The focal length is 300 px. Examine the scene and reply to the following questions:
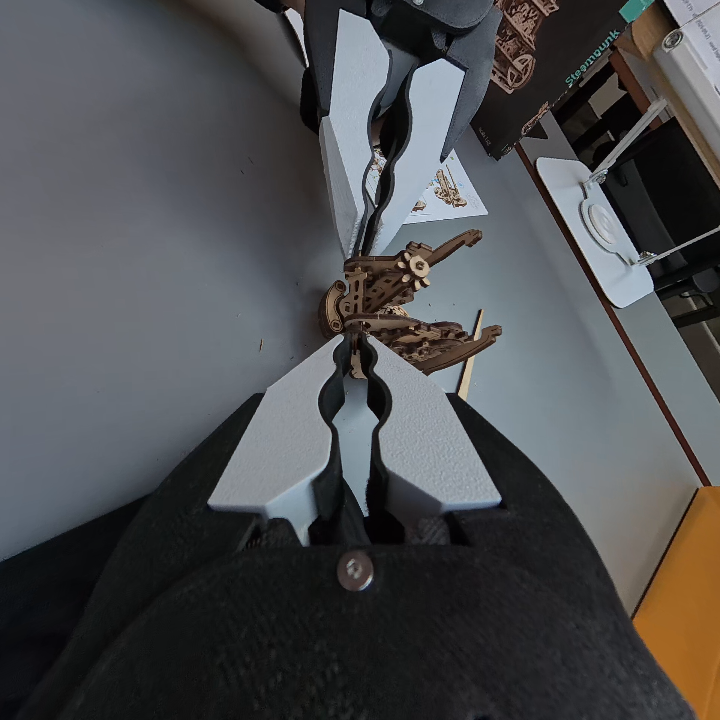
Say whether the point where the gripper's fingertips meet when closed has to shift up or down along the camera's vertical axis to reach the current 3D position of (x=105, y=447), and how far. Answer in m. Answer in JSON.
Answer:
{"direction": "down", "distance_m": 0.050}

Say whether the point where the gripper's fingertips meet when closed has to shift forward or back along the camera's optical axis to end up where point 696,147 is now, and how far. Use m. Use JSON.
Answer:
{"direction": "forward", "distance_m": 0.131}

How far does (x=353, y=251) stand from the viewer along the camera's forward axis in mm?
155

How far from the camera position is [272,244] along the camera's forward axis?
19.2 centimetres

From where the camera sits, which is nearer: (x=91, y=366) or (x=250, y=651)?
(x=250, y=651)

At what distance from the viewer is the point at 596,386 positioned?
1.008 feet

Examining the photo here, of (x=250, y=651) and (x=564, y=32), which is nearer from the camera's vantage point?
(x=250, y=651)

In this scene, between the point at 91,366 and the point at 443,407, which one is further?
the point at 91,366

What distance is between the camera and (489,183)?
33.2cm

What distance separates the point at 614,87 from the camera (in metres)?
2.146

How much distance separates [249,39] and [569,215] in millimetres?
394

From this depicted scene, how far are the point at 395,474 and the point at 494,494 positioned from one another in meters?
0.022

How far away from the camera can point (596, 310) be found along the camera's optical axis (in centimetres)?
35.5

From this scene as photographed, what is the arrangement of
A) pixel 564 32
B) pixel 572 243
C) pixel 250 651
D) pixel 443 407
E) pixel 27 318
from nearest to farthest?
pixel 250 651, pixel 443 407, pixel 27 318, pixel 564 32, pixel 572 243

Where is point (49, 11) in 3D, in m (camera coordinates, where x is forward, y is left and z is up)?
(0.172, 0.177, 0.199)

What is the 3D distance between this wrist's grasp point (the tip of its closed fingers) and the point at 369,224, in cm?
5.7

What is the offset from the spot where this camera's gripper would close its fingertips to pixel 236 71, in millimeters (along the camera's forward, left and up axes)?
(67, 89, 197)

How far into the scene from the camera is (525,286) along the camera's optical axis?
1.003 ft

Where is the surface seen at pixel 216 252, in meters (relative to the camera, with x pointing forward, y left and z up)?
(0.174, 0.082, 0.062)

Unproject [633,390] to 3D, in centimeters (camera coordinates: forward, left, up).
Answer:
(33.8, -30.5, -3.4)

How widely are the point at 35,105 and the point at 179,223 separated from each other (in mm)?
86

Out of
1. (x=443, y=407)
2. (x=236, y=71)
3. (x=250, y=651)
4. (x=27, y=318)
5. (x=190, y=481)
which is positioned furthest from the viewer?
(x=236, y=71)

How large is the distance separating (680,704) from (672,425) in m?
0.449

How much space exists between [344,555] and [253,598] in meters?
0.015

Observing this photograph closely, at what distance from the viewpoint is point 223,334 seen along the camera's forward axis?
0.162m

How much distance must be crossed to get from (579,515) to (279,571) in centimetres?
28.4

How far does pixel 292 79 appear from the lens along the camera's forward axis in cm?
24.3
